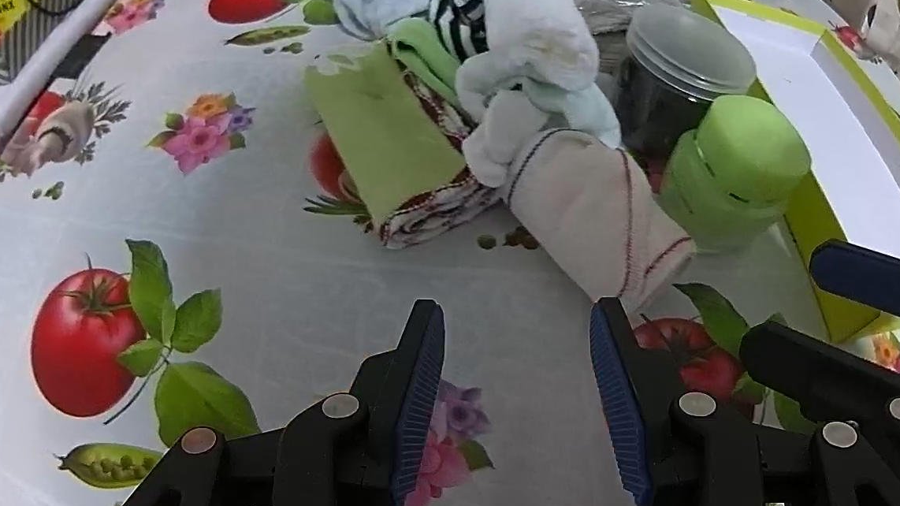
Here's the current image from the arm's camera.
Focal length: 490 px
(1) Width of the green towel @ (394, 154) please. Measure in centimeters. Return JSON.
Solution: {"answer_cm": 3.9}
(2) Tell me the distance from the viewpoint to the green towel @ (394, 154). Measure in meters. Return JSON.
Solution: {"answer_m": 0.183}
